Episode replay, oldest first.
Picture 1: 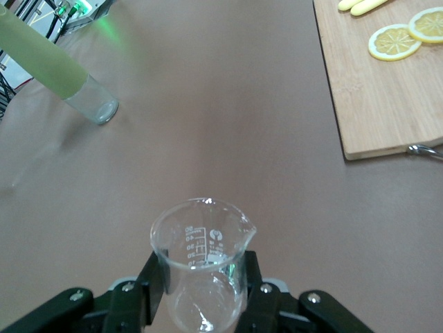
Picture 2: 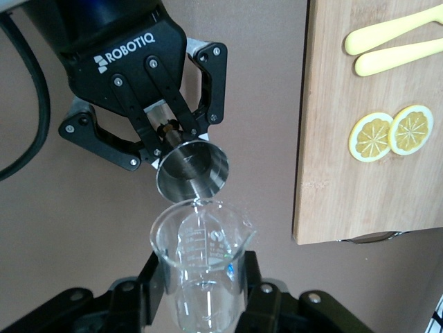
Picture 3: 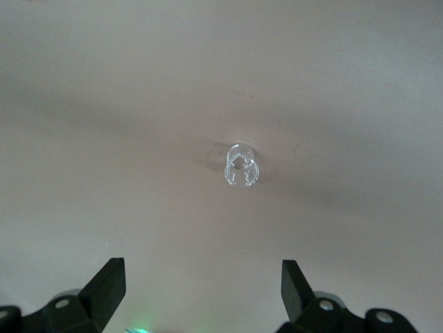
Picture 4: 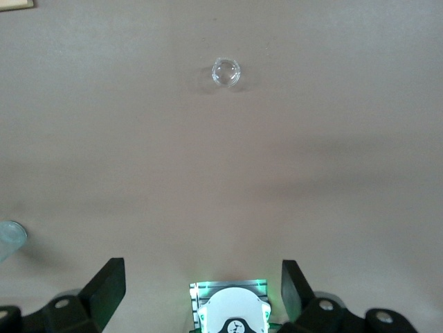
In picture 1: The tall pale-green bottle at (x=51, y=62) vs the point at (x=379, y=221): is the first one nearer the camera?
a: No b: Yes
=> a
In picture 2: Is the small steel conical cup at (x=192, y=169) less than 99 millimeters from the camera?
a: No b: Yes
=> a
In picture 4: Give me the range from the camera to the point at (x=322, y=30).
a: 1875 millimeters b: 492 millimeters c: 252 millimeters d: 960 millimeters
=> b
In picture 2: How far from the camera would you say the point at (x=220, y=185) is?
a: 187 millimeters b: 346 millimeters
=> a
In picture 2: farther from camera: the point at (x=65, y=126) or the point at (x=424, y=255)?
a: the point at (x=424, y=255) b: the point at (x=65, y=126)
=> a
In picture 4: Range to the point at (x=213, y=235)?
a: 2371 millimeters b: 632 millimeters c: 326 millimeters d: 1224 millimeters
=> b
